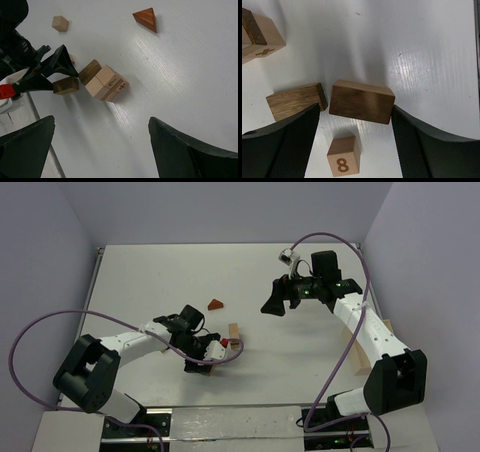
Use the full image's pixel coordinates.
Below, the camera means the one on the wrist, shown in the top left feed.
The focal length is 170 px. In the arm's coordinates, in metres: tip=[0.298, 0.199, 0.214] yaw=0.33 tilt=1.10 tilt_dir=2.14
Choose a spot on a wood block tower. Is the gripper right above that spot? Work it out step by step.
Wood block tower: at (105, 83)
Where the gripper would land: (149, 124)
Error right in the picture: about -0.058 m
Error up in the picture: about 0.072 m
Picture right, in the arm's axes = (cos(yaw), sin(yaw)) = (cos(0.33), sin(0.33)) = (0.946, 0.324)
Picture up, in the arm's axes = (-sin(yaw), cos(yaw)) = (-0.324, 0.946)
Move = error right * picture right + error up * picture up = -0.058 * (0.946, 0.324) + 0.072 * (-0.324, 0.946) = (-0.078, 0.049) m
Target = tip + move = (0.298, 0.199) + (-0.078, 0.049) = (0.220, 0.248) m
Length of the move = sqrt((-0.078)^2 + 0.049^2) = 0.092 m
Lined up (within 0.02 m)? 0.092 >= 0.02, so no
